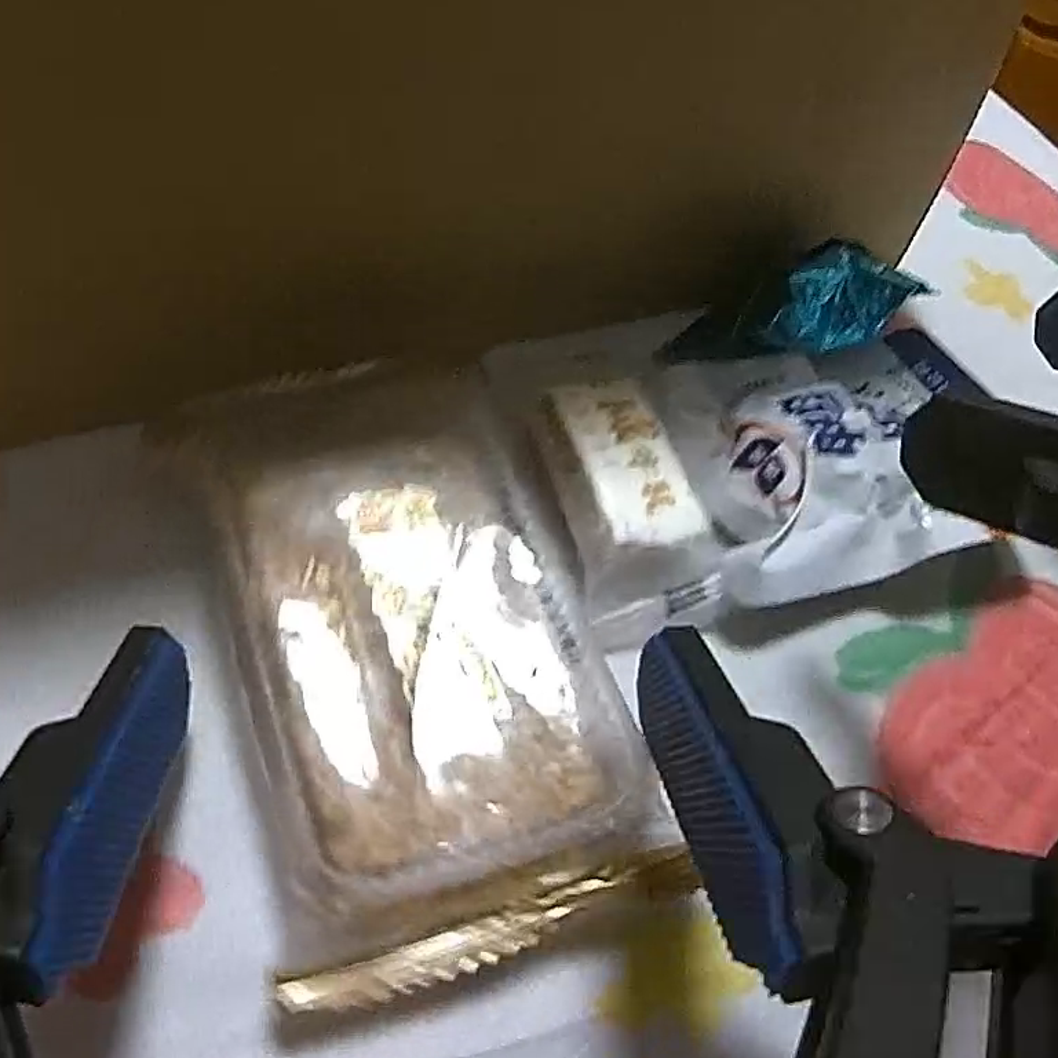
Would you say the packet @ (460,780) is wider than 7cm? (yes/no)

no

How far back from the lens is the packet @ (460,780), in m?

The depth is 0.106m.

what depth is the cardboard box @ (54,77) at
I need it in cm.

It's 10.0cm away.

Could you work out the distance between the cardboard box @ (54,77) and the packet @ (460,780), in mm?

The distance is about 109mm.

